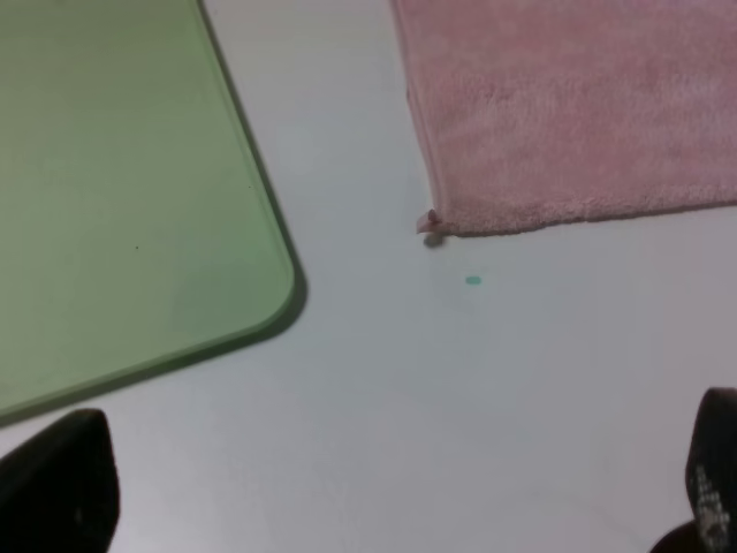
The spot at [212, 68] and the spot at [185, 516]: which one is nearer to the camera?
spot at [185, 516]
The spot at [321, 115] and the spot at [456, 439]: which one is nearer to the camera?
spot at [456, 439]
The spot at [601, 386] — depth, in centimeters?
36.9
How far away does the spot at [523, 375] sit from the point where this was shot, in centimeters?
37.4
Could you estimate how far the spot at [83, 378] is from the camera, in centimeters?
37.9
